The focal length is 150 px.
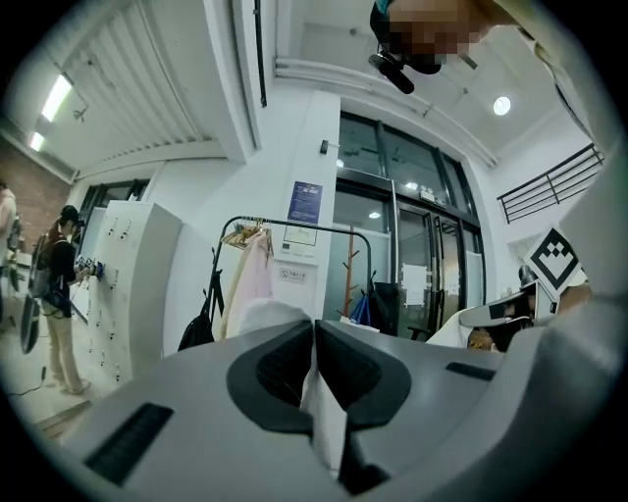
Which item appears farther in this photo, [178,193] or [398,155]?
[398,155]

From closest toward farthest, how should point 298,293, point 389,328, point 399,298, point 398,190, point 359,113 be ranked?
1. point 389,328
2. point 298,293
3. point 399,298
4. point 398,190
5. point 359,113

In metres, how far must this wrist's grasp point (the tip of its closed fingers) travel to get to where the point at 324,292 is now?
1.276

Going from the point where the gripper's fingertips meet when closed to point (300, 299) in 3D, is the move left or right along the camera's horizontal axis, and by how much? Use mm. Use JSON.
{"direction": "left", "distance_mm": 116}

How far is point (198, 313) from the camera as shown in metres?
1.120

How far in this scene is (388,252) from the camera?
1.915 m

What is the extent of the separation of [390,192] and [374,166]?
2.438 ft

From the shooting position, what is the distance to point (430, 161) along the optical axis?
2801 millimetres

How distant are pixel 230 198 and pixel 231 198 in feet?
0.037

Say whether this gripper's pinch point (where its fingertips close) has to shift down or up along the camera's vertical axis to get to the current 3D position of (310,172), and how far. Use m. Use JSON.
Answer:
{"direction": "up", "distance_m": 0.910}

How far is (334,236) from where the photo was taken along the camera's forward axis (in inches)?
73.09

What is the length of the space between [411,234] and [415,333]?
1.432 m

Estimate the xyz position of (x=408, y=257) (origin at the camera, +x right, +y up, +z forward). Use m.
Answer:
(1.391, -0.148, 1.937)

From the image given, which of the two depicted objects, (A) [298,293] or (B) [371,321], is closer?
(B) [371,321]

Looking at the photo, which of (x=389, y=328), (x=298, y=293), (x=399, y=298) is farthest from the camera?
(x=399, y=298)

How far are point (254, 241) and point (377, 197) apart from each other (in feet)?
6.821

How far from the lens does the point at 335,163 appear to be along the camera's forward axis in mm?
1667

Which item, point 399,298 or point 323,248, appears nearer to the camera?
point 323,248

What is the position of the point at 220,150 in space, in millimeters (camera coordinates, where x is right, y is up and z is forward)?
(-1121, 1179, 1450)

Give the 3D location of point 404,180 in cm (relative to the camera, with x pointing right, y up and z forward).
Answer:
(173.3, 125.1, 240.5)

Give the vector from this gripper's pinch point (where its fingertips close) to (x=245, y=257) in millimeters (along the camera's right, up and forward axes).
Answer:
(-340, 3, 593)

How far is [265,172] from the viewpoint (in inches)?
60.06

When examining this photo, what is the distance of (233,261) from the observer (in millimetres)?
1279

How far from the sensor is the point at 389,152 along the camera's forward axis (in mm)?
2523

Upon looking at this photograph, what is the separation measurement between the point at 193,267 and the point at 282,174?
133.3 centimetres

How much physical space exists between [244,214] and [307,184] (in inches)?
28.53

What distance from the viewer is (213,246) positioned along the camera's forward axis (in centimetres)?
127.6
